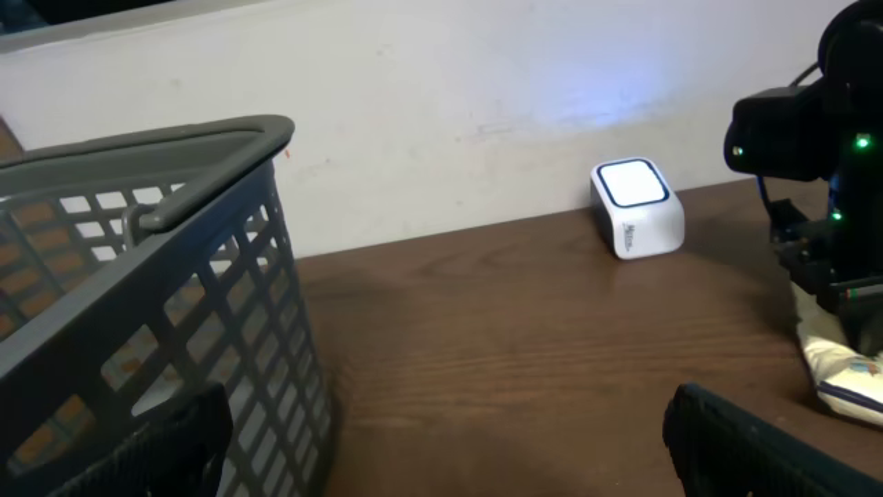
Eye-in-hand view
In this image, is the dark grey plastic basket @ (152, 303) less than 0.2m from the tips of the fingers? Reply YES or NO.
YES.

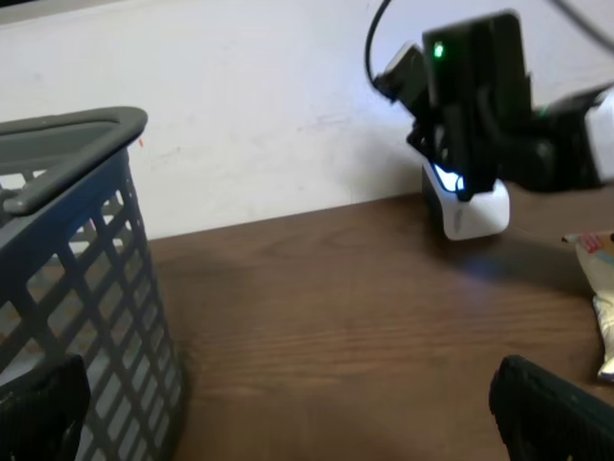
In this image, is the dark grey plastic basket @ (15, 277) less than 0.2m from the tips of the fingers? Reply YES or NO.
YES.

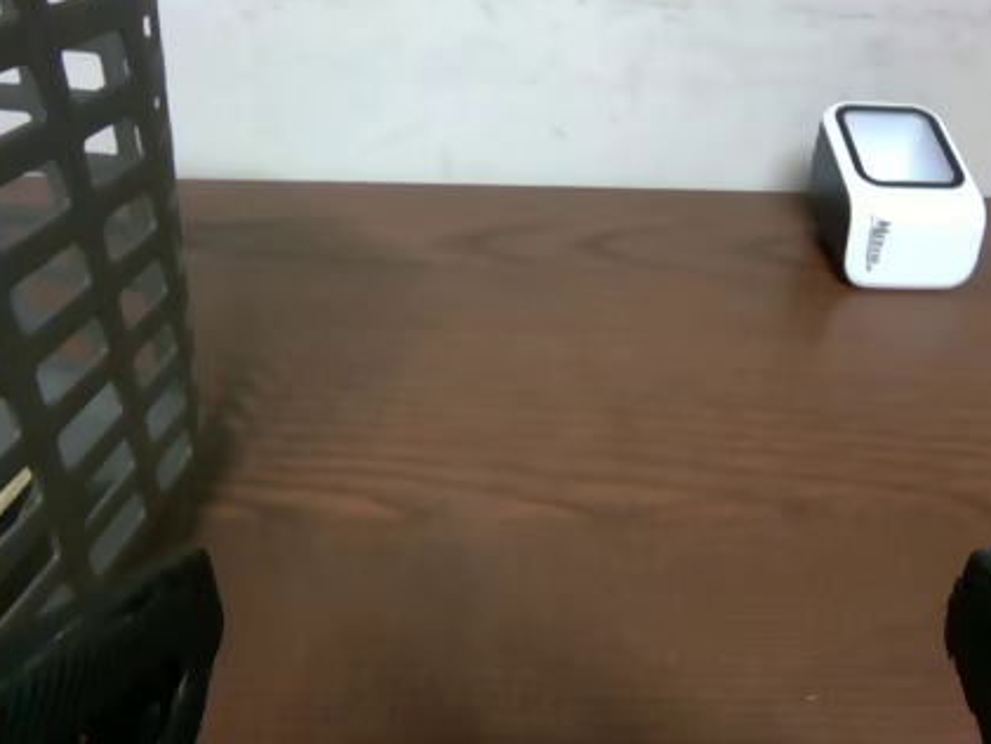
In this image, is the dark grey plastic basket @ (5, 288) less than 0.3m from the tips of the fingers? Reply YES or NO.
YES.

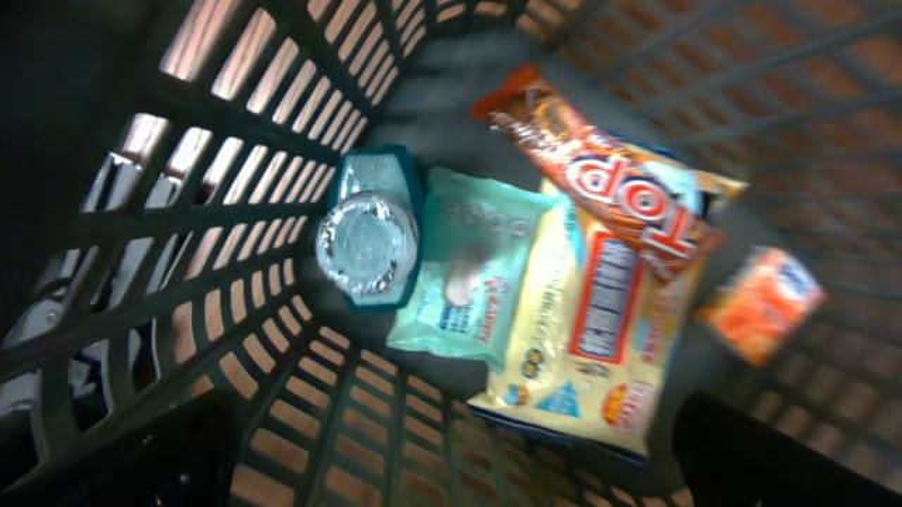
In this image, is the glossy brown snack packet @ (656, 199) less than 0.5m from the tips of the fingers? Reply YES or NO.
YES.

